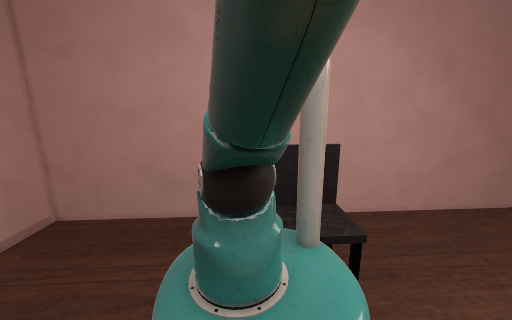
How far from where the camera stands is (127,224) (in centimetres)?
225.7

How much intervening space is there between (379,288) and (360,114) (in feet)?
5.16

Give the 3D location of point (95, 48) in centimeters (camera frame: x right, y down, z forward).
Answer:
(-146.3, -101.6, 201.1)

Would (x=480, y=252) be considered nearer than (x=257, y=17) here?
No

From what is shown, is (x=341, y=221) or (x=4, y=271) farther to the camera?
(x=4, y=271)

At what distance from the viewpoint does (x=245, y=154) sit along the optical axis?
0.24 meters

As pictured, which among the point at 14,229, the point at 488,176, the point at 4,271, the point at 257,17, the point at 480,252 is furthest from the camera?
the point at 488,176

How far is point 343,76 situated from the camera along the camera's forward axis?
7.144ft

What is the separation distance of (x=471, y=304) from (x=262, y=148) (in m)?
1.87

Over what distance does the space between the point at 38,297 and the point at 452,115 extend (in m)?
3.79

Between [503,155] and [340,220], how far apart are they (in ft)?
8.36

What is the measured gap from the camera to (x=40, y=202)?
2.17 metres

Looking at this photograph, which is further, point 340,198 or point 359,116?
point 340,198

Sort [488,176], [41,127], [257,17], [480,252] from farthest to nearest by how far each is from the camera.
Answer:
1. [488,176]
2. [41,127]
3. [480,252]
4. [257,17]

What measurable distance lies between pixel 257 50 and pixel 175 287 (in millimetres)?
383

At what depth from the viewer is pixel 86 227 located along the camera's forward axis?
220.4cm

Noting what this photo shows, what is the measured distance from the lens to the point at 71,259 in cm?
172.5

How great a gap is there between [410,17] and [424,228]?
202.6cm

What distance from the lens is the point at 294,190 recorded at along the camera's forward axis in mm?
1516

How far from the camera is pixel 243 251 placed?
314 mm

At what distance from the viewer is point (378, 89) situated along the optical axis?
2222mm

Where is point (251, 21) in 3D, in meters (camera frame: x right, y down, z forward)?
(-0.003, -0.085, 0.135)

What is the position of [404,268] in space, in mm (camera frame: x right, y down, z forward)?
(1079, 788, 1603)
